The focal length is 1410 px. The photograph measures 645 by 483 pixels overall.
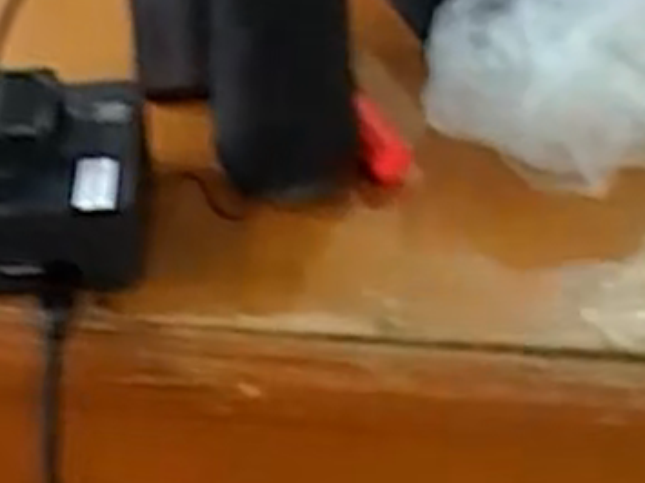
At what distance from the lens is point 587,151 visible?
1.532 ft

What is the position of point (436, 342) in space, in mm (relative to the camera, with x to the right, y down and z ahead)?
(33, 30, 424)

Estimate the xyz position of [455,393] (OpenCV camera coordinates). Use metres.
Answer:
(0.038, 0.044, 0.419)

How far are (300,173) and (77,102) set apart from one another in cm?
7.9

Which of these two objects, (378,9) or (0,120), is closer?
(0,120)

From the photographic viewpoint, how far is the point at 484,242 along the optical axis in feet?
1.503

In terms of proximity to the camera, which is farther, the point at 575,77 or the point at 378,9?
the point at 378,9

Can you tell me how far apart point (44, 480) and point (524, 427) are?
0.531 ft

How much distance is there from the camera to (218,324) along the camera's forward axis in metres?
0.429

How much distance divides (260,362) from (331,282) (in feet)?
0.122

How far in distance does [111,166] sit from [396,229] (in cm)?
9.5

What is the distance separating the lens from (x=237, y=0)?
1.441ft

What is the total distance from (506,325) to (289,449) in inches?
3.00

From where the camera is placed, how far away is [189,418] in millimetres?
436

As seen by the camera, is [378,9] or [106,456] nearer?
[106,456]

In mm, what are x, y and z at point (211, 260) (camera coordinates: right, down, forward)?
(-36, 6, 454)

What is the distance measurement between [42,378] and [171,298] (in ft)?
0.155

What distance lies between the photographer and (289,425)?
432 mm

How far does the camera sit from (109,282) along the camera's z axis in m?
0.438

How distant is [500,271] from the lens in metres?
0.446

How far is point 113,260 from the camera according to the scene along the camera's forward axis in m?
0.433
